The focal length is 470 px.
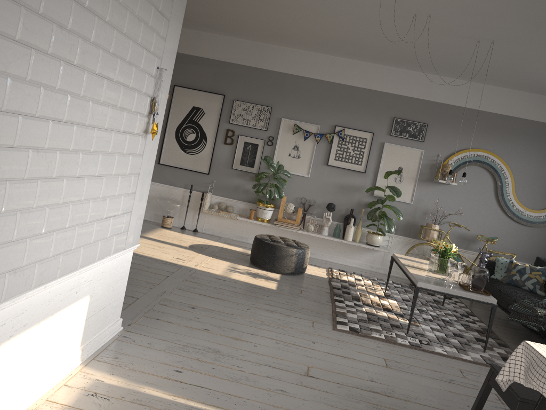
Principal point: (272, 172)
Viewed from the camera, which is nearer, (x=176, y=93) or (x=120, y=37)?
(x=120, y=37)

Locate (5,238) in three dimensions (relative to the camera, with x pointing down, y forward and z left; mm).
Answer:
(243, 1738, 985)

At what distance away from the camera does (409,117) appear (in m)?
6.93

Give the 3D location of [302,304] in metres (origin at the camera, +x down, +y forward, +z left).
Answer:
(1.29, 4.62, -0.29)

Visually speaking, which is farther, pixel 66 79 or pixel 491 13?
pixel 491 13

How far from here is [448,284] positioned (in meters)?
4.46

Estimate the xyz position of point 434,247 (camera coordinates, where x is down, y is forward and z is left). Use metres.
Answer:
(1.07, 6.74, -2.31)

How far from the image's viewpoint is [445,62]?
20.0ft

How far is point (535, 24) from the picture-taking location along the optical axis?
167 inches

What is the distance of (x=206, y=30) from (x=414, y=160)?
3637mm

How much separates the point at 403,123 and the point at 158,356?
16.8 feet

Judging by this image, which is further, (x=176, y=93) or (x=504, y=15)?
(x=176, y=93)

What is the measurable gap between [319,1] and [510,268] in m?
3.97

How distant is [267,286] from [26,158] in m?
3.57

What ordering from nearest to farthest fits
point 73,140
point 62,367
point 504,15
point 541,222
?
point 73,140, point 62,367, point 504,15, point 541,222

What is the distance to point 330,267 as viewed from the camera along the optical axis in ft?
21.8

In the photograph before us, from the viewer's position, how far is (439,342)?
168 inches

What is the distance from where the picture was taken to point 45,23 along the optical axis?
5.60 feet

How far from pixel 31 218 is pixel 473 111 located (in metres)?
6.39

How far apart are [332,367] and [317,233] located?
362cm

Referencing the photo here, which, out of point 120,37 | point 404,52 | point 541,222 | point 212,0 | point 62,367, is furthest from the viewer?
point 541,222

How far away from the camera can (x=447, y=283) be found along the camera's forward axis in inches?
176

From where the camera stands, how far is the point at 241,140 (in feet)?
23.4
